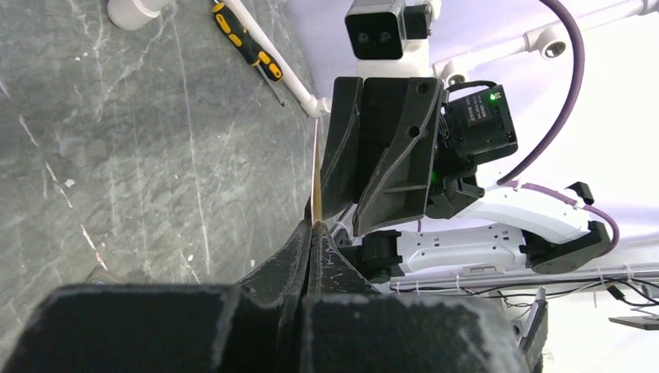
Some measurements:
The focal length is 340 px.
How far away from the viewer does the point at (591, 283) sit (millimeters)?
737mm
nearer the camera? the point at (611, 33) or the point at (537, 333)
The point at (611, 33)
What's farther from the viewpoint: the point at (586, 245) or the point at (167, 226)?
The point at (586, 245)
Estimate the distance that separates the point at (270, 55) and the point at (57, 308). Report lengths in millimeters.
602mm
